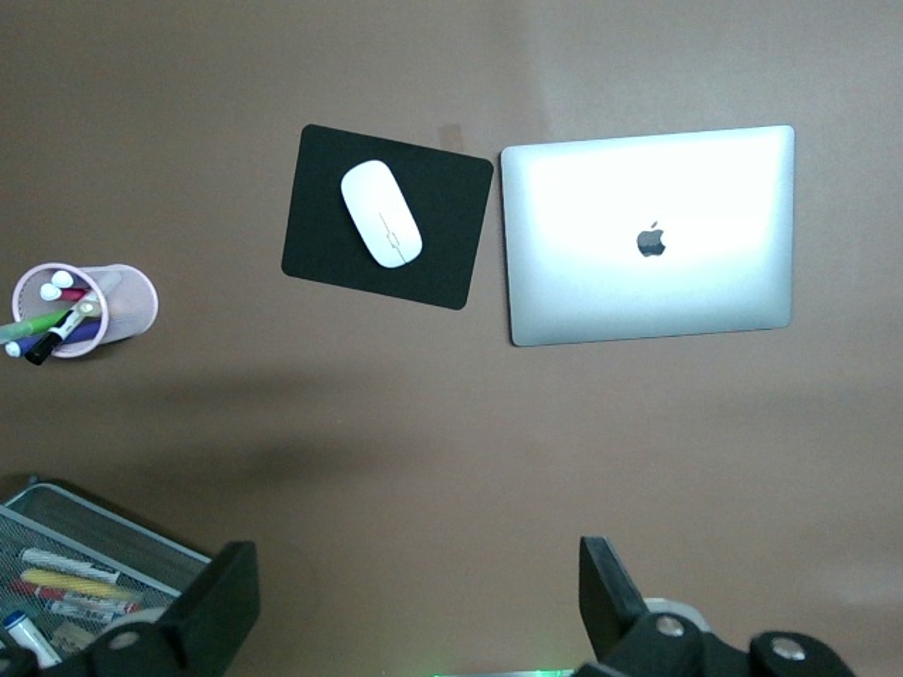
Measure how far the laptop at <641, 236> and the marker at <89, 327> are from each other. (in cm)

56.8 cm

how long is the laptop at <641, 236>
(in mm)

302 mm

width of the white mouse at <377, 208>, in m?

0.055 m

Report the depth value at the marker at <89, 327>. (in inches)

21.1 in

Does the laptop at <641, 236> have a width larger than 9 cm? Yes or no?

yes

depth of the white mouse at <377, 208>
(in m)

0.562 m

